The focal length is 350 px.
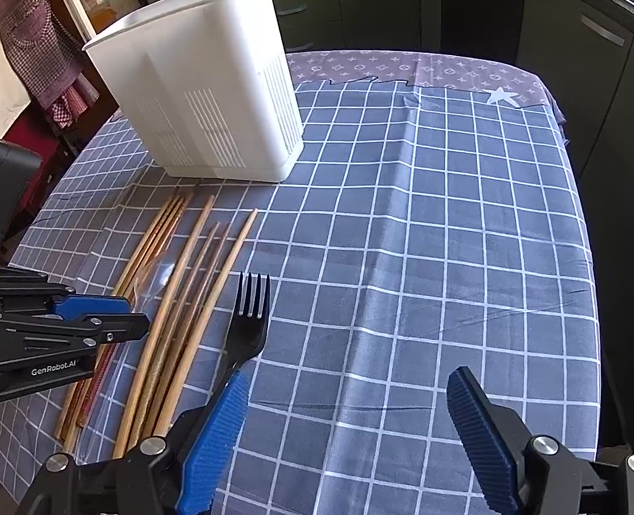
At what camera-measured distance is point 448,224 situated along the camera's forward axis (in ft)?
0.743

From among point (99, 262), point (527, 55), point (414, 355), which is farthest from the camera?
point (527, 55)

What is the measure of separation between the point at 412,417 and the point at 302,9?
1.784m

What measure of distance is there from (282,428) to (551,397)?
153mm

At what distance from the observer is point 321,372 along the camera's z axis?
0.190 m

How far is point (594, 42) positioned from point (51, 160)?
184.7 centimetres

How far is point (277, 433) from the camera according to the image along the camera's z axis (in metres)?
0.175

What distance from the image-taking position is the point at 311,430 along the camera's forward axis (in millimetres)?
172

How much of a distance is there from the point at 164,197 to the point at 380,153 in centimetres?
19.4

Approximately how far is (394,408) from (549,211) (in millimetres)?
179

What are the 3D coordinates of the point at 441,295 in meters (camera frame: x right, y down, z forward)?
(0.074, 0.022, 0.200)

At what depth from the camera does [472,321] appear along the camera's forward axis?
0.614 ft

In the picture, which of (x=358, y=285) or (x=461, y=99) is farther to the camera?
(x=461, y=99)

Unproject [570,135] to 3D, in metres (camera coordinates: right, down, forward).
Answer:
(0.619, -0.323, 0.675)

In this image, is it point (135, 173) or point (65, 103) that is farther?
point (65, 103)

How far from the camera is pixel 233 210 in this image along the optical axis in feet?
0.890

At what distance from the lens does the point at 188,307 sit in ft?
0.757

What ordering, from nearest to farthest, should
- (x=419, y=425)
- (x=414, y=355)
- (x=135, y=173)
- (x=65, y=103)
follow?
(x=419, y=425) < (x=414, y=355) < (x=135, y=173) < (x=65, y=103)

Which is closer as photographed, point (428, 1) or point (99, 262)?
point (99, 262)

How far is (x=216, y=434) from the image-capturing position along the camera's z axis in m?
0.083

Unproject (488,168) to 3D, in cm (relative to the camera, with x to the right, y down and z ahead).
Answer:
(13.3, -7.3, 24.9)

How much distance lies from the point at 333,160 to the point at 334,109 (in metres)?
0.075

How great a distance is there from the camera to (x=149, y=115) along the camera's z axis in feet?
0.787
